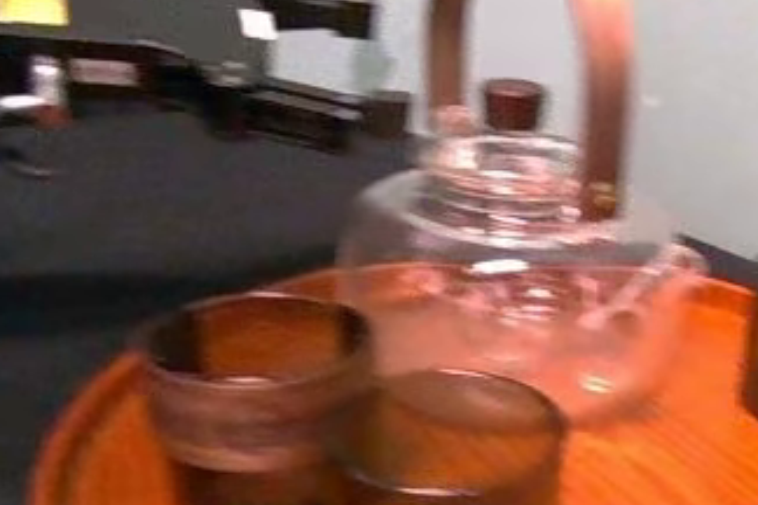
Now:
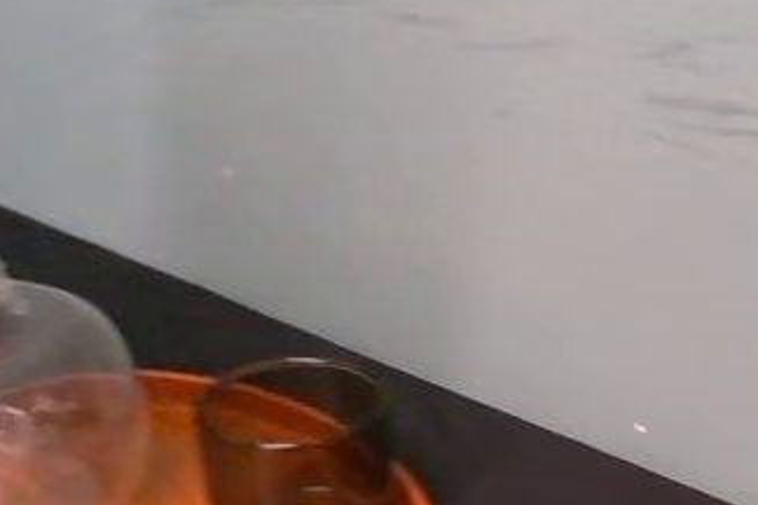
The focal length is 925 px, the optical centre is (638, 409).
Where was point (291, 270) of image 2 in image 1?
[709, 190]
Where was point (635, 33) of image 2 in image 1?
out of view
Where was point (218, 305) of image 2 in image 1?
hidden
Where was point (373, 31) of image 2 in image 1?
out of view
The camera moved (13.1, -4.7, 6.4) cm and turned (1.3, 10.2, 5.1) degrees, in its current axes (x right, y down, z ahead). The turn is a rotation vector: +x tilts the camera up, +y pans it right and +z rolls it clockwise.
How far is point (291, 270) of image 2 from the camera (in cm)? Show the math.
Same point in image 1: (709, 190)
Lens distortion: small
Without the rotation = (709, 190) rotated by (-1.3, -10.2, -5.1) degrees = (525, 213)
Shift in x = 525 - 291 = 234 px
Pixels from centre = 525 - 638 = -113 px
Depth = (focal length · move right - pixels from centre · move ahead) / shift = (925 · 13.1 - (-113) · 6.4) / 234 = (12117.5 - (-723.2)) / 234 = 12840.7 / 234 = 54.9 cm
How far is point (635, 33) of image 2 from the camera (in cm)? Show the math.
Same point in image 1: out of view, so can't triangulate
Depth by eye ≈ 37.0 cm
